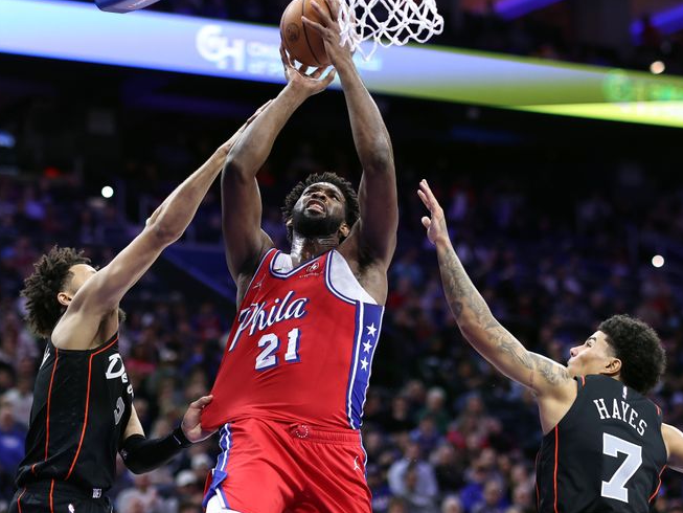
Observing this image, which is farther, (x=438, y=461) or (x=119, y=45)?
(x=119, y=45)

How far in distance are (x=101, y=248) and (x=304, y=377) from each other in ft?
64.8

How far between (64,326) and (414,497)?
11520mm

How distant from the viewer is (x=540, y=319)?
1177 inches

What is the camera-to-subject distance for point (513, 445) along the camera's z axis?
23255 millimetres

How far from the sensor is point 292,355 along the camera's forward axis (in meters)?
7.93

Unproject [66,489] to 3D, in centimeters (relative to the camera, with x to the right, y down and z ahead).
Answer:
(-102, 86, 810)

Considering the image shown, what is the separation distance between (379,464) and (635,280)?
630 inches

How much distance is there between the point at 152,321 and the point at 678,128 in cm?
1628

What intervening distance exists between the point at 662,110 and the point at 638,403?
1171 inches

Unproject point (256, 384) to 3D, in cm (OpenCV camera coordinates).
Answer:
(-31, 47, 794)

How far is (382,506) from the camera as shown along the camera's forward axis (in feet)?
63.2

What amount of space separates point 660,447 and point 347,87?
1.81 metres

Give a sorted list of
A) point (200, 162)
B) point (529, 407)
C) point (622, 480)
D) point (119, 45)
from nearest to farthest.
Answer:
point (622, 480) → point (529, 407) → point (119, 45) → point (200, 162)

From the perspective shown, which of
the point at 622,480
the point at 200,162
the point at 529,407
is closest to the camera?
the point at 622,480

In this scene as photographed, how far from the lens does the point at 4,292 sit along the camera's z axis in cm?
2427

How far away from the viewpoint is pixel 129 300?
26497mm

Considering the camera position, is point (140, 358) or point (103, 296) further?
point (140, 358)

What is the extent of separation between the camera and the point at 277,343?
26.3 feet

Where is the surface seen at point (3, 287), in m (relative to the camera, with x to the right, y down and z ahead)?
(-3.78, 0.35, 24.46)

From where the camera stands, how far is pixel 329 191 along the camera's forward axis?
879 cm

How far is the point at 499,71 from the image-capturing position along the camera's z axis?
115ft
